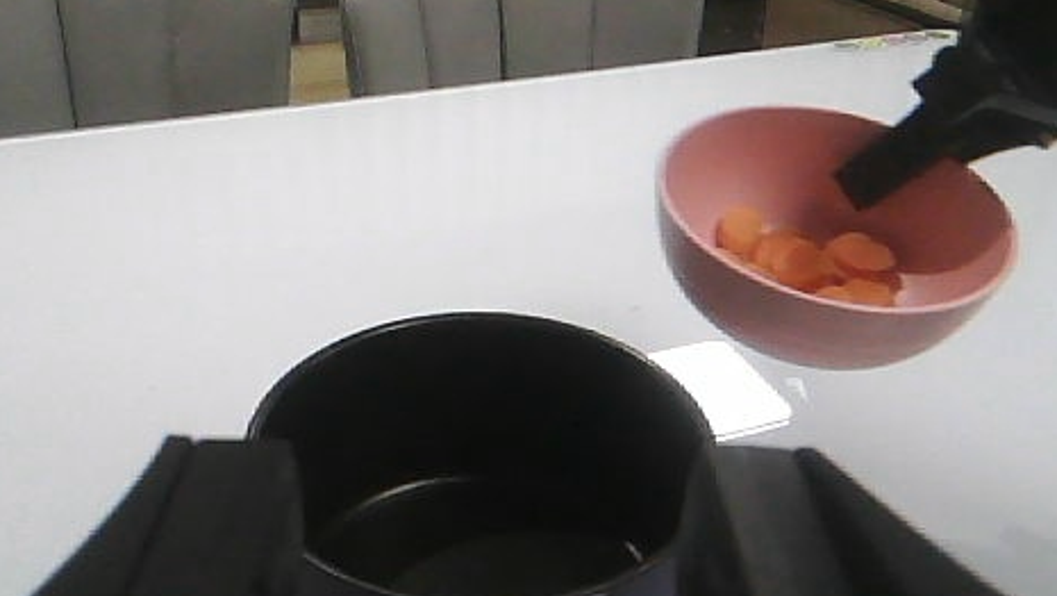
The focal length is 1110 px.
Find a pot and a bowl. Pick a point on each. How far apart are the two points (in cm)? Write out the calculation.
Pot: pixel (496, 462), depth ≈ 50.2 cm
Bowl: pixel (773, 155), depth ≈ 46.2 cm
Offset in the image plane ≈ 17.7 cm
Depth offset = 50.2 − 46.2 = 4.0 cm
Total distance = √(offset in the image plane² + depth offset²) = √(17.7² + 4.0²) = 18.1 cm
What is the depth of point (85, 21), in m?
1.286
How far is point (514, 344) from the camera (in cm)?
46.7
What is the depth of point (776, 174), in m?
0.464
